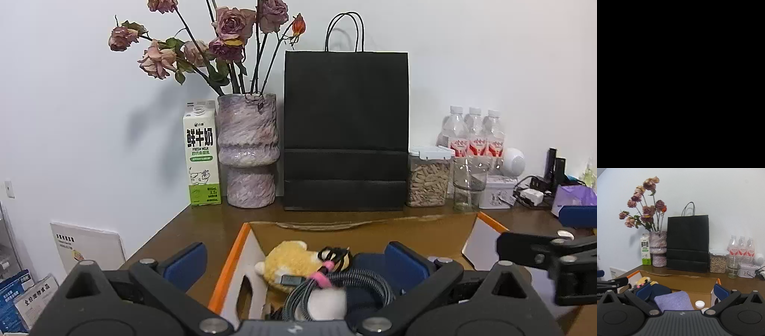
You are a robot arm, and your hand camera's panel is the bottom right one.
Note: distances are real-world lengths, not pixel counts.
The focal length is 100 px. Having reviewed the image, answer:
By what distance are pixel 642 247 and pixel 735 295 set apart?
698 mm

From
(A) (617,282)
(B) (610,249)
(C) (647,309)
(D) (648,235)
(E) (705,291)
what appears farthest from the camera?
(B) (610,249)

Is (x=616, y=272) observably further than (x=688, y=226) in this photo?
Yes

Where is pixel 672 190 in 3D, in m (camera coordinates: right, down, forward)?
(-0.070, -0.474, 0.626)

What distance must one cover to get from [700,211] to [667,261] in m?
0.40

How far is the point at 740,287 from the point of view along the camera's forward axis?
13.80 inches

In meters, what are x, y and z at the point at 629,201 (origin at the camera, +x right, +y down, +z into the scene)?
(-0.355, -0.360, 0.527)

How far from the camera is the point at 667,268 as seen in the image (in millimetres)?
616

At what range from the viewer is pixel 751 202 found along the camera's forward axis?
1.511 ft

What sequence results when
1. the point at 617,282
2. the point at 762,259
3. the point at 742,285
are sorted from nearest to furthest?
the point at 617,282
the point at 742,285
the point at 762,259

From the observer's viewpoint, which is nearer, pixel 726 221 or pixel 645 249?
pixel 726 221

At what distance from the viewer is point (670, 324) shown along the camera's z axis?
42mm

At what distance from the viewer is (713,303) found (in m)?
0.26

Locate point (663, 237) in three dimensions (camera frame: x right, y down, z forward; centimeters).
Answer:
(-11.3, -9.3, 61.3)

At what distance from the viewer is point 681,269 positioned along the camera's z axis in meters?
0.58

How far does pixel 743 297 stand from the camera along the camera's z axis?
70 mm

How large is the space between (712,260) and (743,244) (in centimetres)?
23.5

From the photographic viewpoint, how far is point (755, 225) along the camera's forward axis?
48.3 centimetres

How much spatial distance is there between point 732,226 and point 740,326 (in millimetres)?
629

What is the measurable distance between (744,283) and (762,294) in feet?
0.39

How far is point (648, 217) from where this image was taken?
507 mm

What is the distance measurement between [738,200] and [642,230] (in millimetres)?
775

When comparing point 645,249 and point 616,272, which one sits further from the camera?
point 616,272
